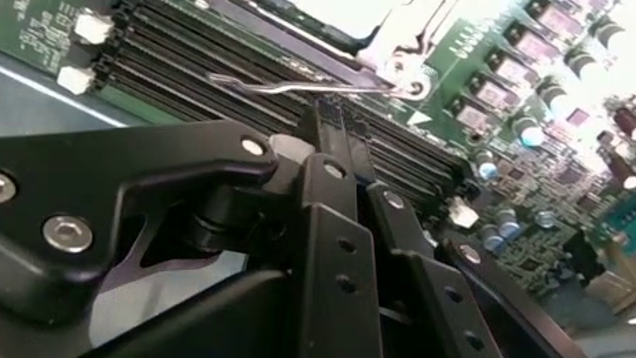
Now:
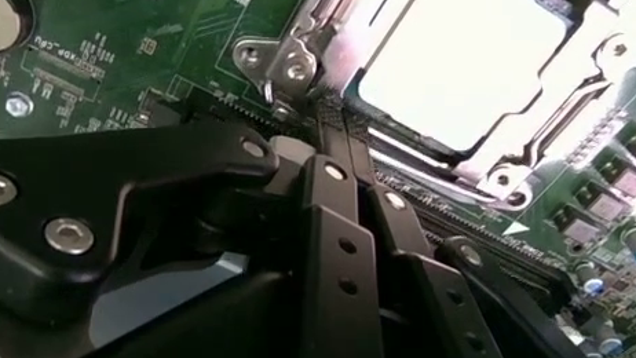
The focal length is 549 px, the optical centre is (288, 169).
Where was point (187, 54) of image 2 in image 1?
out of view
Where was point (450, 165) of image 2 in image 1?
[353, 55]
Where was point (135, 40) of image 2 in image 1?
out of view
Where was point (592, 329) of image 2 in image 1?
[492, 213]
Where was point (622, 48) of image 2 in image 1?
out of view
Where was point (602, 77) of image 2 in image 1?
out of view
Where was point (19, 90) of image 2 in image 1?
out of view
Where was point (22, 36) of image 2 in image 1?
out of view
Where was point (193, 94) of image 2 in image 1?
out of view
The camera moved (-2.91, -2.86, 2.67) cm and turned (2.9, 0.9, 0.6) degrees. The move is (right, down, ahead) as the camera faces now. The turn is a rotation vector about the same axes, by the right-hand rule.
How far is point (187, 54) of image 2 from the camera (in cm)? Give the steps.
Same point in image 1: out of view, so can't triangulate
Depth by eye ≈ 15.0 cm
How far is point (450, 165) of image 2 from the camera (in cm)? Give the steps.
Same point in image 1: (353, 55)
Lens distortion: small
With the camera's turn undone = (353, 55) rotated by (-2.9, -0.9, -0.6) degrees = (343, 83)
Parallax in x = 343 − 450 = -107 px
Pixels from centre = 343 − 288 = 55 px
Depth = (focal length × move right − pixels from centre × move ahead) ÷ parallax = (549 × (-2.91) − 55 × 2.67) ÷ (-107) = (-1597.59 − 146.85) ÷ (-107) = -1744.44 ÷ (-107) = 16.3 cm
